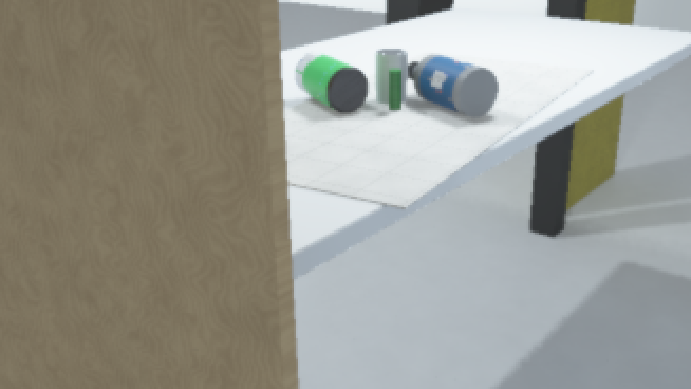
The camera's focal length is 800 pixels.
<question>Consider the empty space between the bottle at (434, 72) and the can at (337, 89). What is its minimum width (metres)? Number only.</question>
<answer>0.07</answer>
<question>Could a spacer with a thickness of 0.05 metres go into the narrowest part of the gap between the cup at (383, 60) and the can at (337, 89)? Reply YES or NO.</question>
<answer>NO</answer>
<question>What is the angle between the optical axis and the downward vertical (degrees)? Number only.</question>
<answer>68</answer>
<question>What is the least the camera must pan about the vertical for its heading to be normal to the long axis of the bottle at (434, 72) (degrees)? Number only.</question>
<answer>60</answer>
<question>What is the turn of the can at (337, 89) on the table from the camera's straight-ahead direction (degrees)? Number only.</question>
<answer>25</answer>
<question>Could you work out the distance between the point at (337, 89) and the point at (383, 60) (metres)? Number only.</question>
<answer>0.09</answer>
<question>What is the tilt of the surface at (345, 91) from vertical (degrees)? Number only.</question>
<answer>0</answer>
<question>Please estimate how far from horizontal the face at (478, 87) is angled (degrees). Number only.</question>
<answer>90</answer>
